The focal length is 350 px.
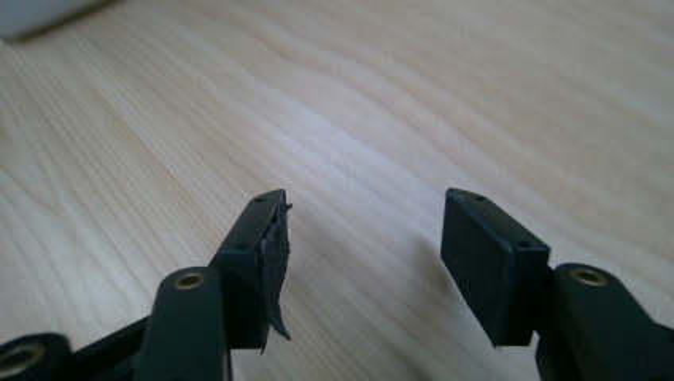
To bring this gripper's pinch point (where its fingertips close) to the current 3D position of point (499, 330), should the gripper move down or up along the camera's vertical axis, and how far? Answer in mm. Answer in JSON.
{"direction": "down", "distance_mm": 22}

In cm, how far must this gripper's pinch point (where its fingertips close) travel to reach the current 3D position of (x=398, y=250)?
1.7

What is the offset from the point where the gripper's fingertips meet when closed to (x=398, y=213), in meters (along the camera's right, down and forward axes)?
(0.012, 0.001, 0.007)

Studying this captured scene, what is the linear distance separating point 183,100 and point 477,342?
141 mm

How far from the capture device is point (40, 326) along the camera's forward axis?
10.7 cm

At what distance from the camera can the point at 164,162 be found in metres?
0.131

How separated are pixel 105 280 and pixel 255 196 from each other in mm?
55

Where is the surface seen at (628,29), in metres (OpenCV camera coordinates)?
(0.130, -0.072, 0.153)

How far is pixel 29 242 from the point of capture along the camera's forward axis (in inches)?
4.69

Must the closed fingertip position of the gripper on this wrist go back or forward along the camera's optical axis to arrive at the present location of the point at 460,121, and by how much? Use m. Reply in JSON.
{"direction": "forward", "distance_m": 0.022}

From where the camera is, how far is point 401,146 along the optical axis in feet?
0.428

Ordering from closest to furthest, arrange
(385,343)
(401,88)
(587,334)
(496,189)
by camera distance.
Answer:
1. (587,334)
2. (385,343)
3. (496,189)
4. (401,88)

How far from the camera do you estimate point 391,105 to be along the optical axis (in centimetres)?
14.0

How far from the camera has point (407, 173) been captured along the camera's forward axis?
0.125 metres

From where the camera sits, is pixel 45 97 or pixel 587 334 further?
pixel 45 97

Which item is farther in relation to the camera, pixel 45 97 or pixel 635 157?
pixel 45 97

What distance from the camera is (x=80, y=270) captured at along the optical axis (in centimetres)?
11.4

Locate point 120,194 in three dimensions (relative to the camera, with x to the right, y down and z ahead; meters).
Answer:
(-0.079, 0.002, 0.126)

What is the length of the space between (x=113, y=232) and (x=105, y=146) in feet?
0.126

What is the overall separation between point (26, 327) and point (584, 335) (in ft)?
0.479

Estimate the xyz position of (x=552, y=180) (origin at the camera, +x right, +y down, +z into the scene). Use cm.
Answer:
(7.7, -0.4, 12.2)

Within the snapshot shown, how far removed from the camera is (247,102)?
0.469 ft

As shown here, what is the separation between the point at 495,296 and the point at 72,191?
5.68 inches

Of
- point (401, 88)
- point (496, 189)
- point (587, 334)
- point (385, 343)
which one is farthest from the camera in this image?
point (401, 88)

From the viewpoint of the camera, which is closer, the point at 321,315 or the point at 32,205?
the point at 321,315

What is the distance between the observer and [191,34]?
0.163 metres
